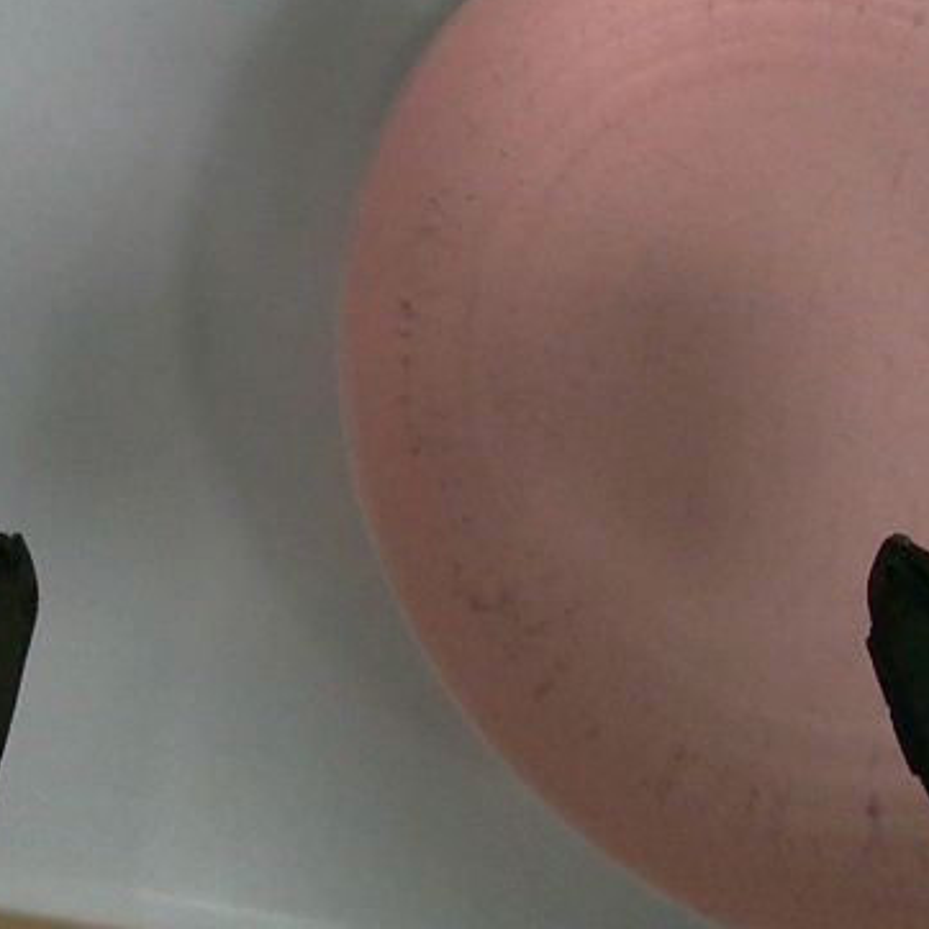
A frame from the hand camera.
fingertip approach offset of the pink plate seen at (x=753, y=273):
129 millimeters
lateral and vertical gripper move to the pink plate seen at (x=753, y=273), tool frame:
Right 85 millimeters; down 35 millimeters
